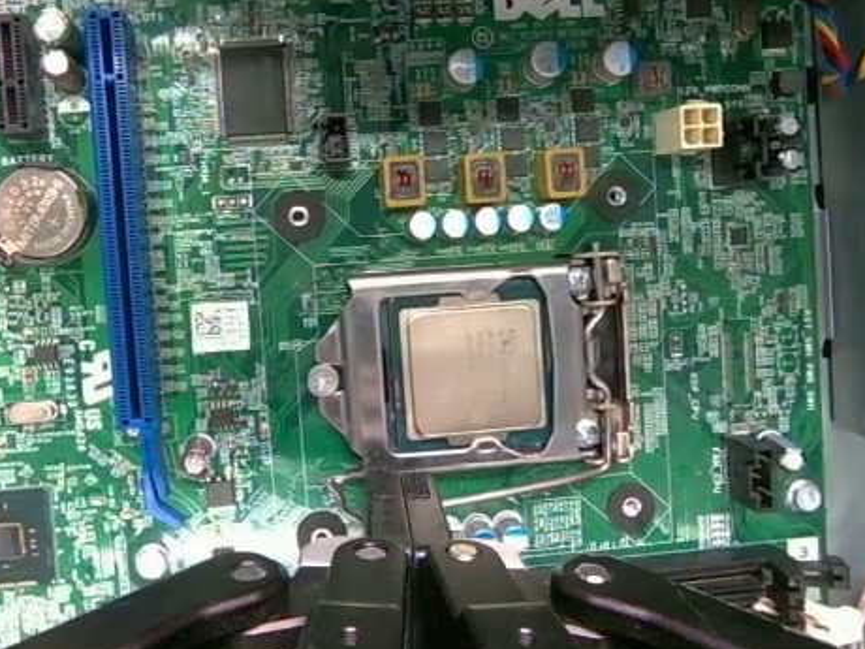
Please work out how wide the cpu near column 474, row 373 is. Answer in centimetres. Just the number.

3.2

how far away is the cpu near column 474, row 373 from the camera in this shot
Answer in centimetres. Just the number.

17.1

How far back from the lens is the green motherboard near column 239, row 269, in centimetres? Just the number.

17.2

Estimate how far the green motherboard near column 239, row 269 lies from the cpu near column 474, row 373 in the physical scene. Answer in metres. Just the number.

0.059

